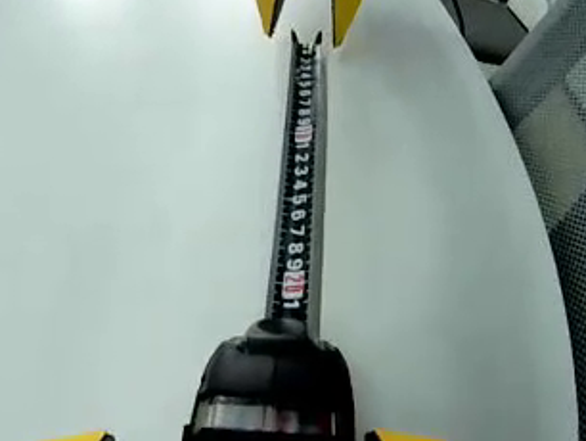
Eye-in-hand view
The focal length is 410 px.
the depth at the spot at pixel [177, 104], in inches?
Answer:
Around 11.1 inches.
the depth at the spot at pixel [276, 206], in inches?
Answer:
Around 9.0 inches.
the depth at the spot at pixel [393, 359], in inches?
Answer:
Around 7.3 inches.
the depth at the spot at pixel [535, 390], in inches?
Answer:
Around 6.9 inches.
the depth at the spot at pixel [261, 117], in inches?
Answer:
Around 10.8 inches.
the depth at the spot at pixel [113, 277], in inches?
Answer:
Around 7.9 inches.
